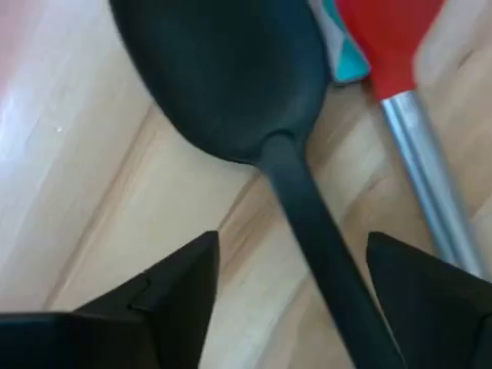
Before grasping the black ladle seen at [220, 71], what lateral and vertical alignment move is needed? In centimetres, please. Positive means right and up.
[-2.7, 5.4]
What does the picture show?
A gripper is over a light wooden surface with a black spoon-like utensil and a red-headed utensil with a metallic handle lying on it.
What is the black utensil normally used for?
Stirring or serving food.
What forward distance along the tool axis separates the fingertips from the black ladle seen at [220, 71]? In centimetres, please.
4.0
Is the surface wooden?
Yes, it looks like light wood.
